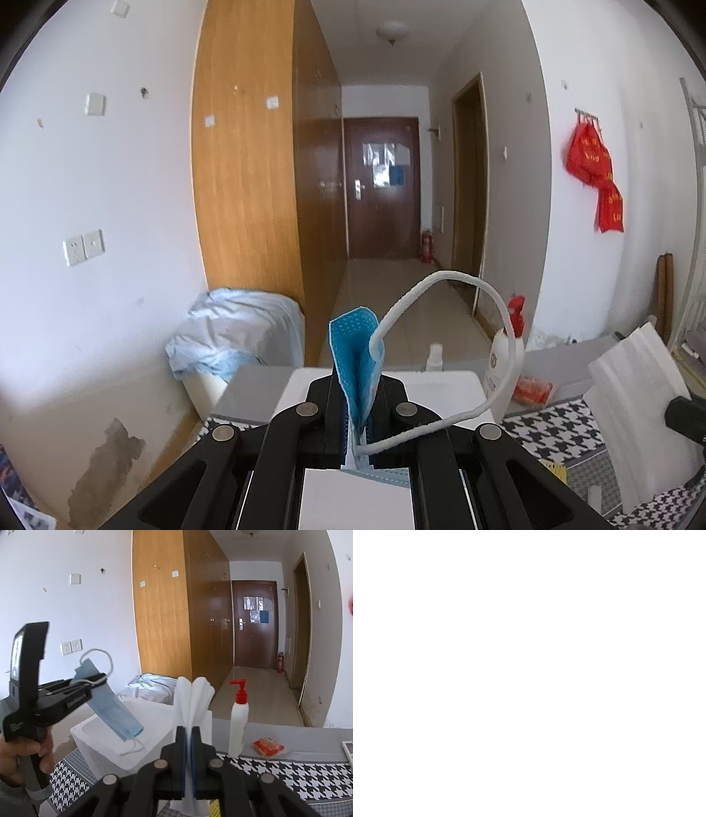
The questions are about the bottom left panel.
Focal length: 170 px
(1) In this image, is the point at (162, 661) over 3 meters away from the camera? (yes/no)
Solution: No
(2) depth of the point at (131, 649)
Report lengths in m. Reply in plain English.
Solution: The estimated depth of the point at (131, 649) from the camera is 1.624 meters.
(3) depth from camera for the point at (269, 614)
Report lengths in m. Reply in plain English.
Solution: The point at (269, 614) is at a depth of 3.061 meters.
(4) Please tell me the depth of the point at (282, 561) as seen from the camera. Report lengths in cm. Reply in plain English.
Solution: Looking through the camera, the point at (282, 561) is about 233.5 centimeters away.
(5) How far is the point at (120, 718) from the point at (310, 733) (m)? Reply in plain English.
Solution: Measured in 3D, the distance from the point at (120, 718) to the point at (310, 733) is 0.538 meters.
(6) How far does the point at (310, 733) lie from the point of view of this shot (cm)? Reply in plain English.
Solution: In this image, the depth of the point at (310, 733) is roughly 37.2 centimeters.
